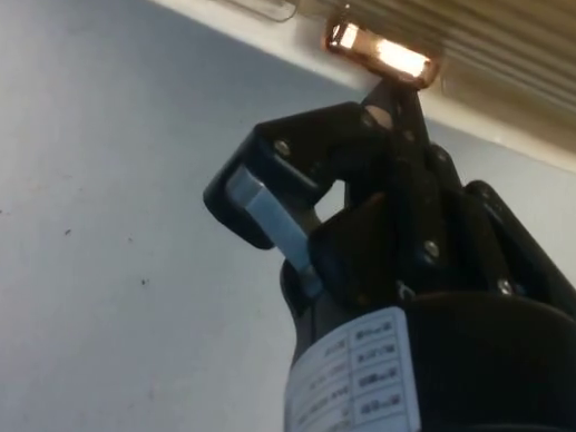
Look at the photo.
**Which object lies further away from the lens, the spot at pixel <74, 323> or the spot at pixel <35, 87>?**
the spot at pixel <74, 323>

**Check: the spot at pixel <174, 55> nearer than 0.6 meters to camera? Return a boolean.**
true

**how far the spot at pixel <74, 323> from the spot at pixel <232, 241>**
about 0.116 meters

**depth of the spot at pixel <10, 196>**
about 0.410 meters

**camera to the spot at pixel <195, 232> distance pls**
about 0.440 meters

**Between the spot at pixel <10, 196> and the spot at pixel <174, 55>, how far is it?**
about 0.130 meters

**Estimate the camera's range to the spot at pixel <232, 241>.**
about 0.447 meters

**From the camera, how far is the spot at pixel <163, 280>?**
about 0.449 meters

